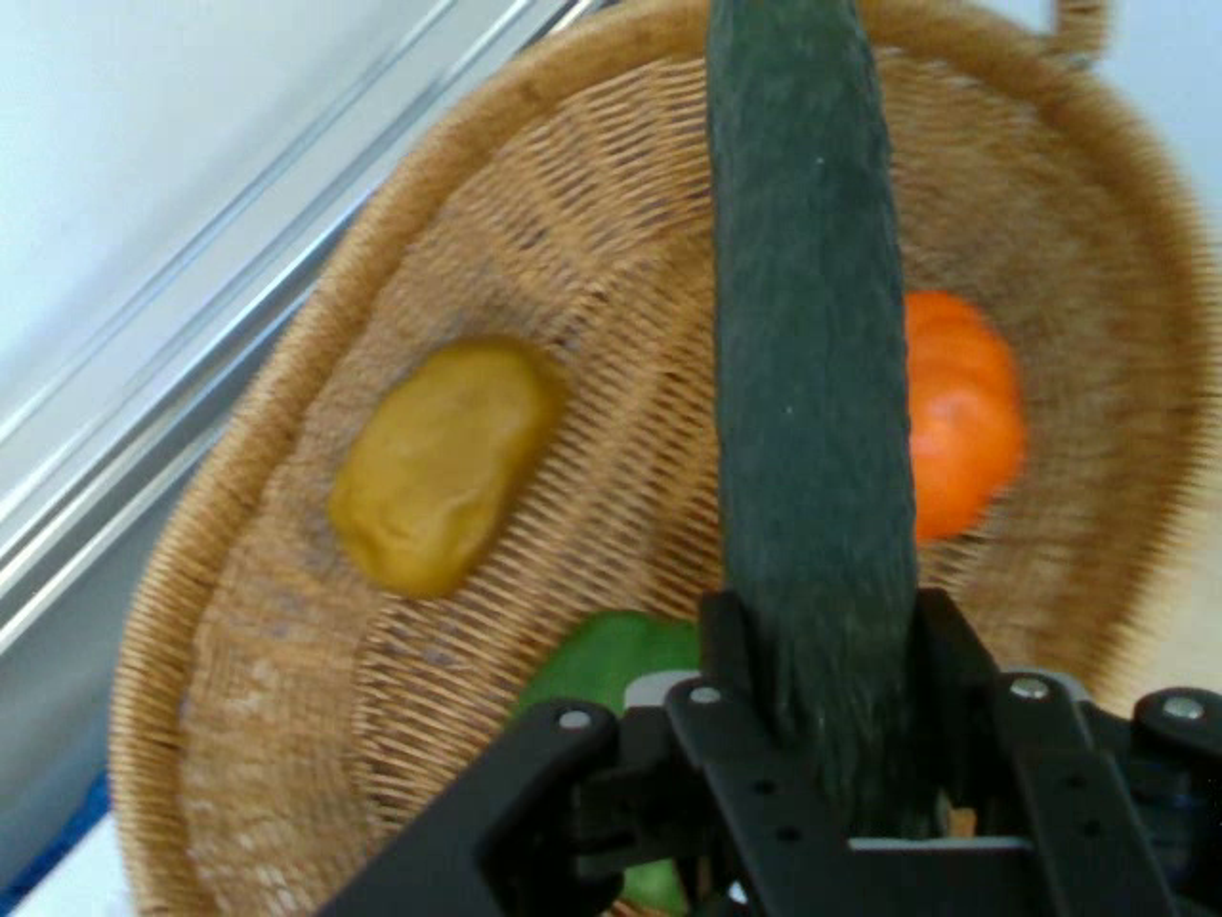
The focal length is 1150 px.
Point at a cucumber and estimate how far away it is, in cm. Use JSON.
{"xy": [814, 381], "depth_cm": 16.8}
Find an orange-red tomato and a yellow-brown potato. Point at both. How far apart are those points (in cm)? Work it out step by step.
Orange-red tomato: at (961, 413), depth: about 31.6 cm
Yellow-brown potato: at (442, 467), depth: about 35.7 cm
Gap across the image: about 14.9 cm
Depth gap = 35.7 - 31.6 = 4.1 cm
Distance = sqrt(gap across the image^2 + depth gap^2) = sqrt(14.9^2 + 4.1^2) = 15.5 cm
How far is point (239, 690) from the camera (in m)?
0.372
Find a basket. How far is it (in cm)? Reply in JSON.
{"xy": [251, 614], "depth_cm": 37.5}
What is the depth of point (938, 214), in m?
0.394
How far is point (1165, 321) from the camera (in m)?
0.330
